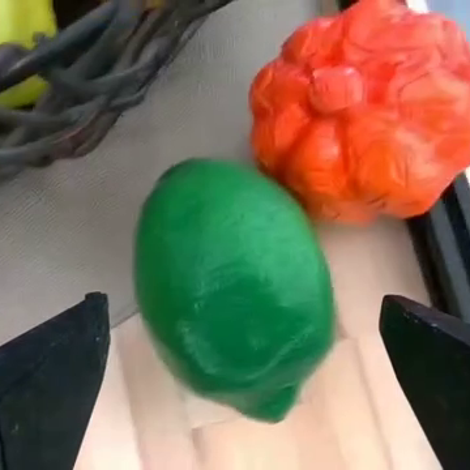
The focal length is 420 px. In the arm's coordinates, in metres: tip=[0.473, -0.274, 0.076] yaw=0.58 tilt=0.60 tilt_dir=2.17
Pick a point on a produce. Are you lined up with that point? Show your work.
Produce: at (231, 269)
Going straight down, the gripper lands at: (251, 311)
Gap right in the image ≈ -0.005 m
Gap up in the image ≈ 0.012 m
Image right, in the arm's axes = (cos(yaw), sin(yaw)) = (cos(0.58), sin(0.58)) = (0.836, 0.548)
Image up, in the arm's axes = (-sin(yaw), cos(yaw)) = (-0.548, 0.836)
Move = gap right * image right + gap up * image up = -0.005 * (0.836, 0.548) + 0.012 * (-0.548, 0.836) = (-0.011, 0.007) m
Target = tip + move = (0.473, -0.274) + (-0.011, 0.007) = (0.462, -0.267) m
Distance to move = sqrt((-0.011)^2 + 0.007^2) = 0.013 m
Lined up (within 0.02 m)? 0.013 < 0.02, so yes
